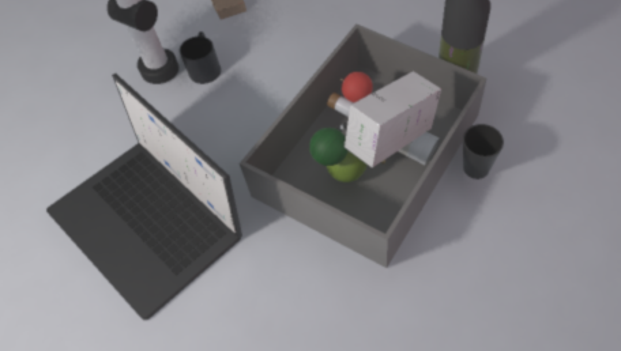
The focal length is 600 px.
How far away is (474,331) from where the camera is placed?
1.000 metres

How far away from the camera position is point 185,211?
3.827 ft

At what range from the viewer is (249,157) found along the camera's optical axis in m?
1.087

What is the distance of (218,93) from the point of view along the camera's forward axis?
132.7 cm

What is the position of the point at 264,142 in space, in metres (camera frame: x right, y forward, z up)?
(-0.080, 1.110, 0.062)

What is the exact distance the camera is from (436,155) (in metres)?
1.049

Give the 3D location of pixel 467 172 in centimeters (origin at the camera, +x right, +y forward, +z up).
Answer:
(30.9, 114.4, 0.6)

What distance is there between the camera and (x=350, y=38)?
4.027 ft

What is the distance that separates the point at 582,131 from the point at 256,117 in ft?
2.253

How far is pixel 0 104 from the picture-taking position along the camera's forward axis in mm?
1365

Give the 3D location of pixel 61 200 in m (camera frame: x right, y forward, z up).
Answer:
(-0.460, 1.208, -0.045)

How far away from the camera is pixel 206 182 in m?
1.068

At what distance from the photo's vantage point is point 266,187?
1.097 meters
